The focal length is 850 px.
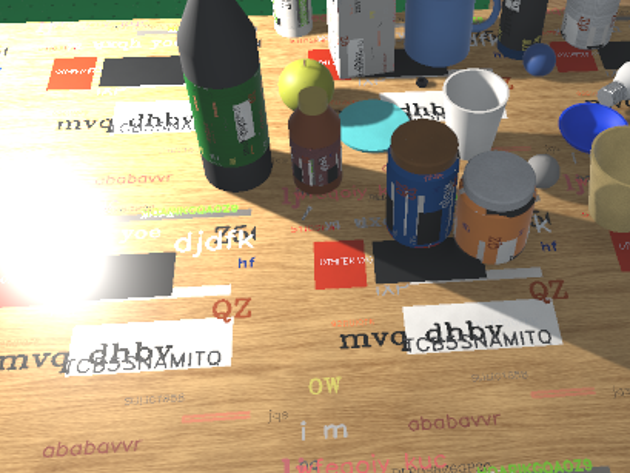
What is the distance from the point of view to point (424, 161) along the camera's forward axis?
795mm

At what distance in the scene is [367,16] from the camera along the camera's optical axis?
0.996 meters

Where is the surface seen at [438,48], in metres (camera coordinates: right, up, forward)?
(0.154, 0.235, 1.050)

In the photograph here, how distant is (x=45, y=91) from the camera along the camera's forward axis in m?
1.072

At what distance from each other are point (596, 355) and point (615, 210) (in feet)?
0.521

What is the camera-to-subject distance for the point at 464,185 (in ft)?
2.694

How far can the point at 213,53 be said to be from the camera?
806 millimetres

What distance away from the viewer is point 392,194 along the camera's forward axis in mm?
847

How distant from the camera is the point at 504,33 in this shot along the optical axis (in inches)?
41.68

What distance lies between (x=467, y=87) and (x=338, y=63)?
182 mm

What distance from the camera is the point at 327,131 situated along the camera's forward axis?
0.881m

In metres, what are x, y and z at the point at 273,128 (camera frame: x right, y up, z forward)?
(-0.048, 0.127, 1.015)

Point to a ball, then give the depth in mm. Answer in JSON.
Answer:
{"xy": [546, 170], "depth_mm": 906}

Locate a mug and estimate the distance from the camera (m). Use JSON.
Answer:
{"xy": [442, 20], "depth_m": 1.017}
